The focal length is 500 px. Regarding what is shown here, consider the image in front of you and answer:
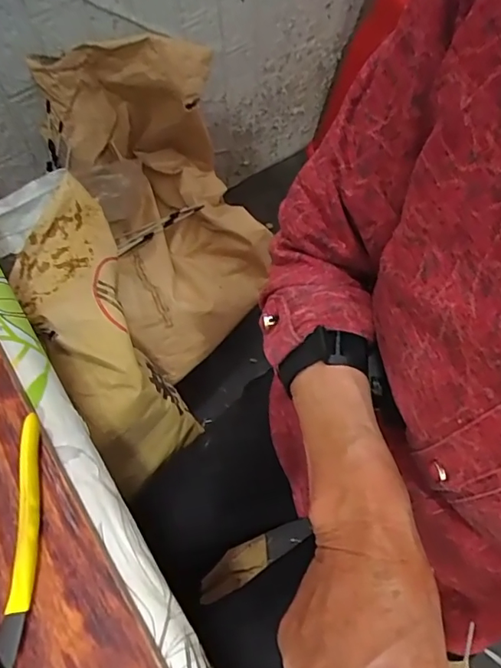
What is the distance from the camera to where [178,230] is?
36.93 inches

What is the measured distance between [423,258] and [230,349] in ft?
2.98

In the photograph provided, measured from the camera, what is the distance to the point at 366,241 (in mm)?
316

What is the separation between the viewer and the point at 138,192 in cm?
90.9

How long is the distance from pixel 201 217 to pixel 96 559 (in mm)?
705

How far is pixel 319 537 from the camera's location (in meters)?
0.28

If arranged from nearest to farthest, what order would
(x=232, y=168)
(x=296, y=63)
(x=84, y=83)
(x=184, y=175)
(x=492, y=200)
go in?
(x=492, y=200), (x=84, y=83), (x=184, y=175), (x=296, y=63), (x=232, y=168)

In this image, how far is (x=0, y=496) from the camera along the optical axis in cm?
32.9

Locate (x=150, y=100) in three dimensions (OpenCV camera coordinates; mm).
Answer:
(-175, -408, 883)

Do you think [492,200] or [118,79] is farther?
[118,79]

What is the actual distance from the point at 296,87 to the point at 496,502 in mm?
1224

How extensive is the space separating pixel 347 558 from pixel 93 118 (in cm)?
81.2

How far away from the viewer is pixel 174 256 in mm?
946

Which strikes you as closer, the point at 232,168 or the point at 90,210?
the point at 90,210

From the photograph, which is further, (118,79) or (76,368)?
(118,79)

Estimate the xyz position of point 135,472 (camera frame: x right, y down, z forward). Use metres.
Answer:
(-0.146, 0.175, 0.640)

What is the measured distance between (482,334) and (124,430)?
423 millimetres

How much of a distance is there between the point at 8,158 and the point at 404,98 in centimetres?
83.9

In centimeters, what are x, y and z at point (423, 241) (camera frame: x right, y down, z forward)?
(8.1, -4.3, 23.6)

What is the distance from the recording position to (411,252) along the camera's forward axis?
9.59 inches

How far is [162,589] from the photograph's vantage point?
13.06 inches

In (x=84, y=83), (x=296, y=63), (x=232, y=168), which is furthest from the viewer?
(x=232, y=168)

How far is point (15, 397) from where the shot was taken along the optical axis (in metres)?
0.35
